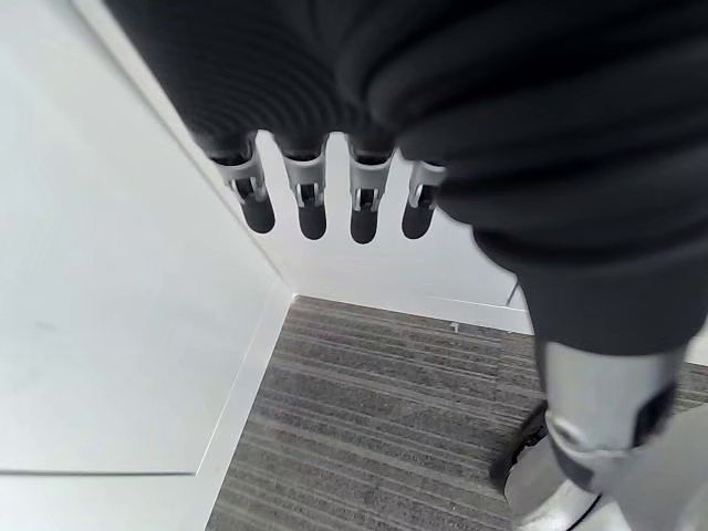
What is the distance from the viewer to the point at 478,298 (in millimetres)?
552

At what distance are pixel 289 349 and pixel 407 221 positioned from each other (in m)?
0.584

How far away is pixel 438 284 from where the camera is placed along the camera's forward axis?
547 millimetres

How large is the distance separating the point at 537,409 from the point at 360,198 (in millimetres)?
563

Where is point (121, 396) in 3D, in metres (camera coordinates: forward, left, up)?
(0.362, 0.261, -0.131)

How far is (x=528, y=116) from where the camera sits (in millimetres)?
49

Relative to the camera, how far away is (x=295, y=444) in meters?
0.604

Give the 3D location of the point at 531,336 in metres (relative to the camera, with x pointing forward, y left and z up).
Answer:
(0.627, -0.308, -0.115)

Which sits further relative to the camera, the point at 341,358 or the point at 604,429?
the point at 341,358

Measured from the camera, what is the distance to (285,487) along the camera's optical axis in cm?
57.3

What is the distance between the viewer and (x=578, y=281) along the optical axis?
6.3cm

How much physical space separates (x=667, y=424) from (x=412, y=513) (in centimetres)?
54.6

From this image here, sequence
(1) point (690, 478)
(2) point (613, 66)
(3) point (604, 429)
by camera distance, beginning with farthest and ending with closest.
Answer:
(1) point (690, 478)
(3) point (604, 429)
(2) point (613, 66)

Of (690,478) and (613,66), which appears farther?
(690,478)

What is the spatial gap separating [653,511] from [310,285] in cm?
57.2

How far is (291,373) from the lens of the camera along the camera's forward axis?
669 millimetres

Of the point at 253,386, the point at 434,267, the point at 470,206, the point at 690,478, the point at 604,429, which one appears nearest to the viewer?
the point at 470,206

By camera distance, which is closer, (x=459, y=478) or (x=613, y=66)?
(x=613, y=66)

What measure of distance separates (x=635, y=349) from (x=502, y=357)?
1.946 feet

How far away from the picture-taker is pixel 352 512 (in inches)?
21.24

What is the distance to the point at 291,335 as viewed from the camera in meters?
0.708

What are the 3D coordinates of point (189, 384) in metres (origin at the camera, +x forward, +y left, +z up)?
(0.465, 0.241, -0.151)

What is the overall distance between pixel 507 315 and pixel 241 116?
58.3cm
